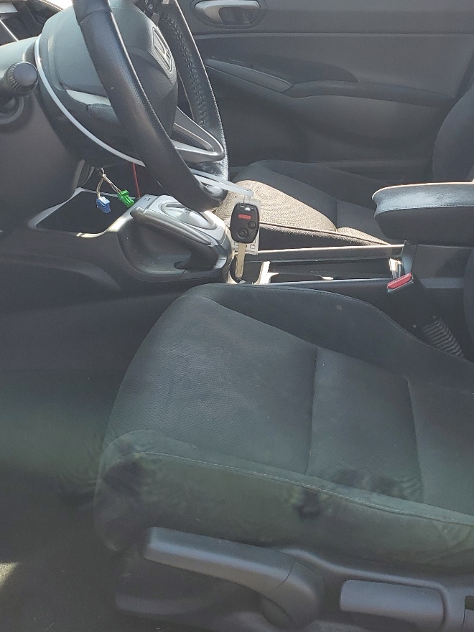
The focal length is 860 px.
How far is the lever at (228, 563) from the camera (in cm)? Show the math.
Endpoints: (148, 529), (318, 615)
True span ≈ 19.7 cm
Apparent span = sqrt((318 - 148)^2 + (615 - 529)^2) = 191 px
Depth = focal length * true span / apparent span = 860 * 19.7 / 191 = 88.7 cm
